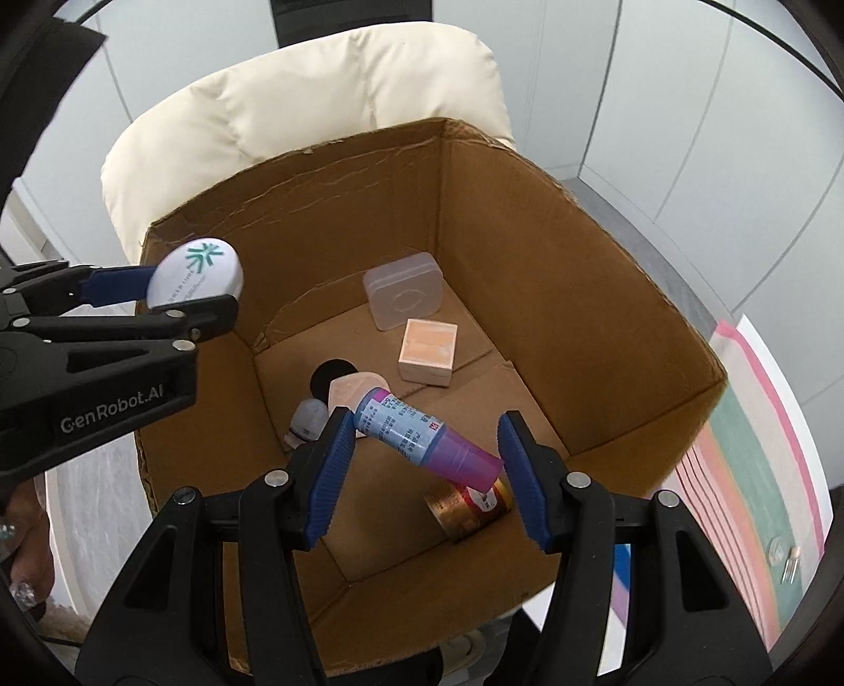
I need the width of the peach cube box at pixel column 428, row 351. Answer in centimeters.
About 5.1 cm, judging by the image.
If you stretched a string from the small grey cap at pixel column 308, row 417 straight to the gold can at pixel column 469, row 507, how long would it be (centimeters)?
About 17.6 cm, straight-line.
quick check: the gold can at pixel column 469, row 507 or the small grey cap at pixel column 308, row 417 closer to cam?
Pretty sure it's the gold can.
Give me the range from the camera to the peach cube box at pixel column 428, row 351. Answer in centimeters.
Roughly 31.0 cm from the viewpoint.
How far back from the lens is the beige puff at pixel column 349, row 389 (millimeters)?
Approximately 308 mm.
